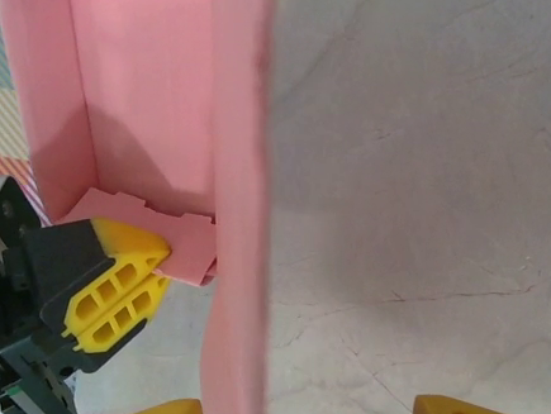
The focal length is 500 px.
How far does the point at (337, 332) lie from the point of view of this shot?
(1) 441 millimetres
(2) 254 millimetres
2
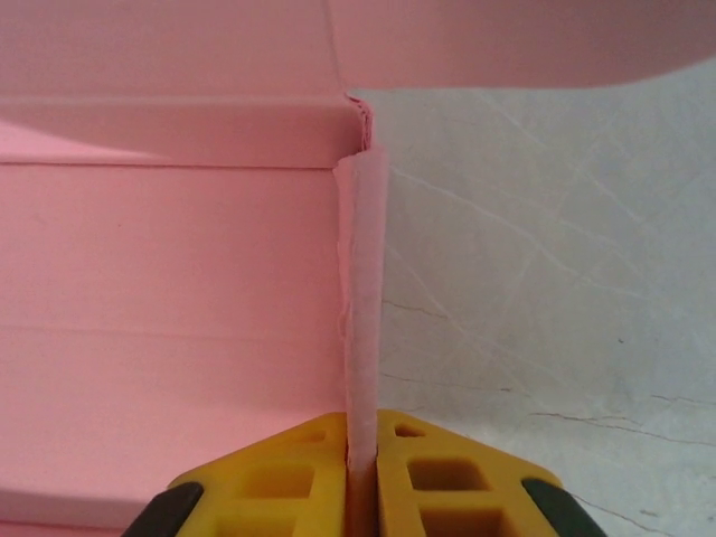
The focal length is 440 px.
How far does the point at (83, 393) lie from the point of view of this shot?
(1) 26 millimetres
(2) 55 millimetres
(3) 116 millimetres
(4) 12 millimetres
3
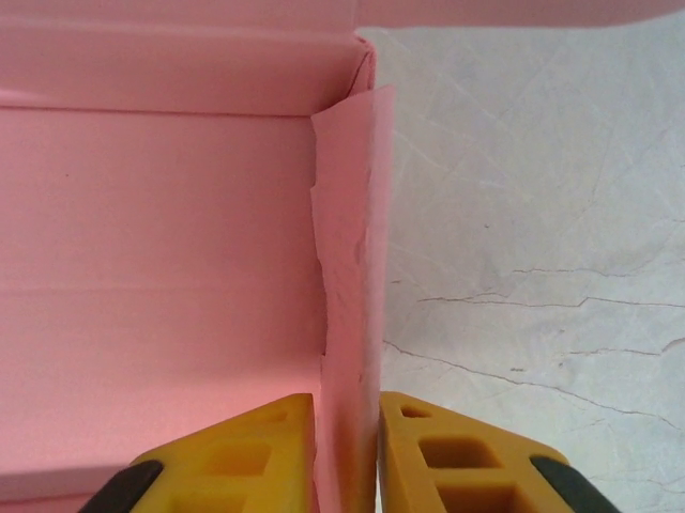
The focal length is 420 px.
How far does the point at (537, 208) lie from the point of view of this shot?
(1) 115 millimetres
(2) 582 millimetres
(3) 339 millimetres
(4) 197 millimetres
1
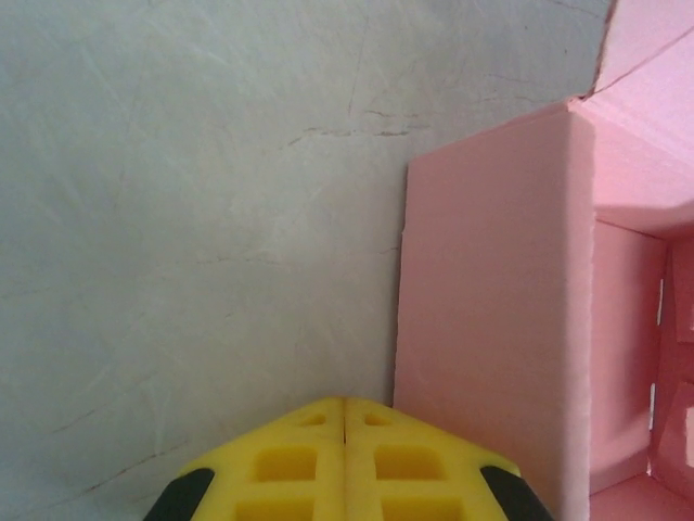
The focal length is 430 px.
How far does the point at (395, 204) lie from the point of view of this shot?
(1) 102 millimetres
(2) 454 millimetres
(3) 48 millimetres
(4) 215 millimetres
1
